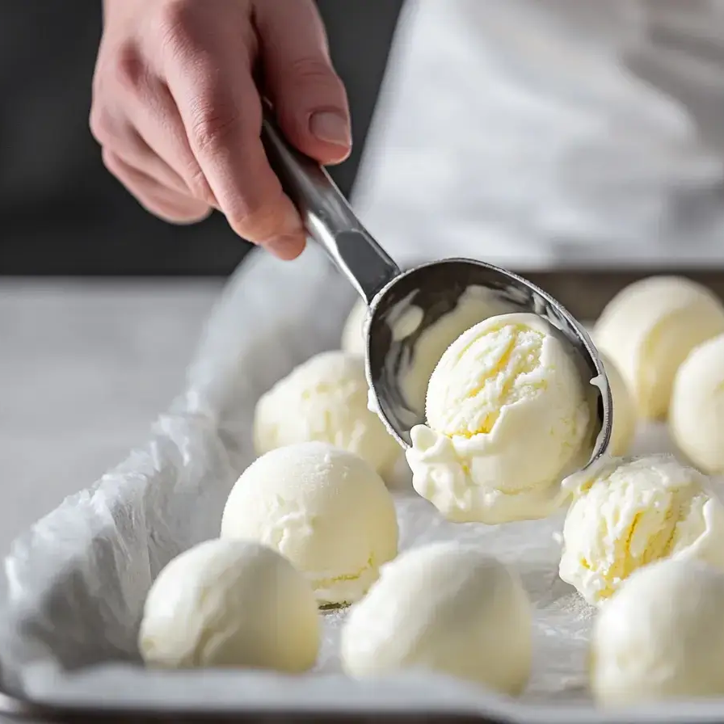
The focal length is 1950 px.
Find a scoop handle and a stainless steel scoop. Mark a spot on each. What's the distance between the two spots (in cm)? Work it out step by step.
Scoop handle: at (328, 215), depth ≈ 57.6 cm
Stainless steel scoop: at (411, 290), depth ≈ 57.6 cm
Gap across the image ≈ 3.3 cm
Depth gap = 57.6 - 57.6 = 0.0 cm
Total distance = √(gap across the image² + depth gap²) = √(3.3² + 0.0²) = 3.3 cm
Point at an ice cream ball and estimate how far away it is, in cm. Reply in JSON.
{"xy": [503, 423], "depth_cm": 55.3}
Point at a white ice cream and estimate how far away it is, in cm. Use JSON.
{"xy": [443, 619], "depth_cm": 48.6}
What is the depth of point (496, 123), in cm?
79.6
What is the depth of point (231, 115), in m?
0.569
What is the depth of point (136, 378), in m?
0.830
